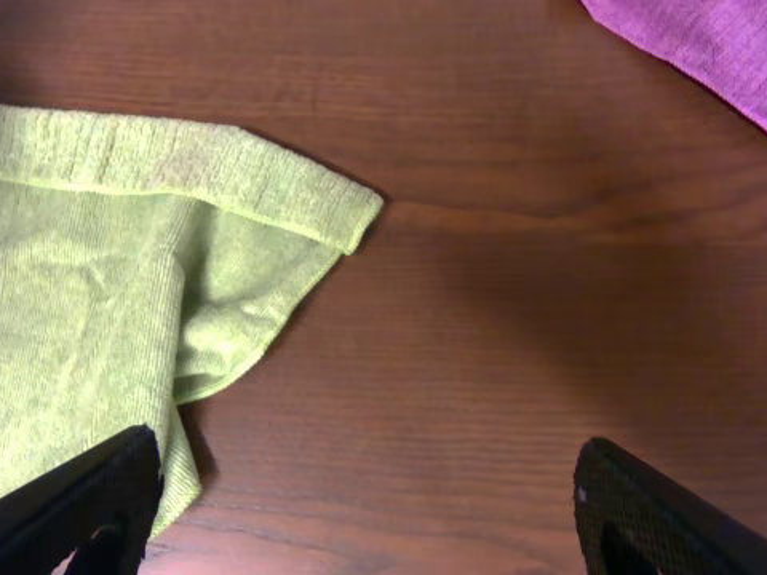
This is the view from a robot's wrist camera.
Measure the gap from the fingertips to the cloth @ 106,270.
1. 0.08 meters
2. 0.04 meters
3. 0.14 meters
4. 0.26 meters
4
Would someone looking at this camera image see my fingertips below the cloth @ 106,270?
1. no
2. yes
2
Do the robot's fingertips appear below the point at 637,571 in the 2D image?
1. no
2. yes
1
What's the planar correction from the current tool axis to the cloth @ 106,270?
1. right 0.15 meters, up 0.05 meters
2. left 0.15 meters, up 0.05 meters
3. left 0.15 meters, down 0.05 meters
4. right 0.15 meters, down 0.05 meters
3
